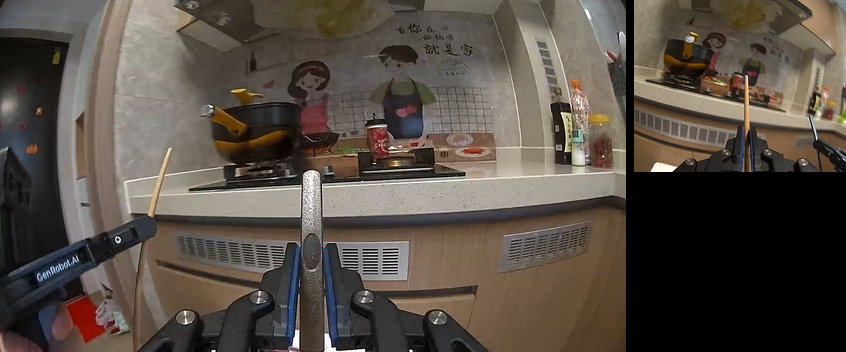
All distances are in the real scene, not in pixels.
The spot at pixel column 775, row 57 and the spot at pixel column 692, row 131 are 99.3 cm apart.
From where the picture was taken, the spot at pixel column 729, row 61 is about 97.9 cm away.
The range from the camera to the spot at pixel column 802, row 91 is 105.5 cm.
